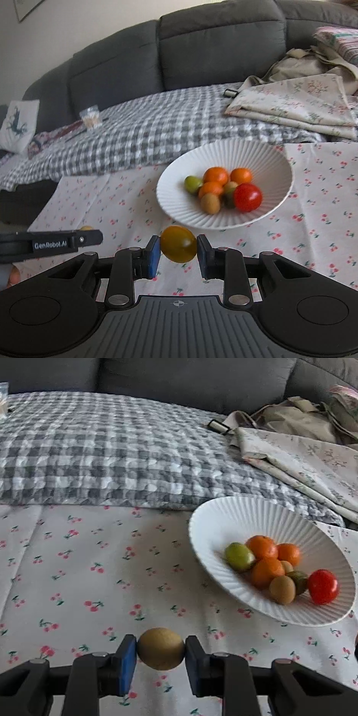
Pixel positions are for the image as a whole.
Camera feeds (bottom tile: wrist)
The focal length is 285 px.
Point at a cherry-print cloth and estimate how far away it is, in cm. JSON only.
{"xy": [11, 566], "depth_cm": 27.5}
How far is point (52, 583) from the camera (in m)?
0.27
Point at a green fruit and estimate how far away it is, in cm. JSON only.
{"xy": [239, 556], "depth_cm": 28.9}
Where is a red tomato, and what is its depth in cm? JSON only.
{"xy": [323, 586], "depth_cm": 25.8}
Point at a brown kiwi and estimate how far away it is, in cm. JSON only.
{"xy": [160, 648], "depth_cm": 13.7}
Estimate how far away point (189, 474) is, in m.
0.38
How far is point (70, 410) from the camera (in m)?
0.52
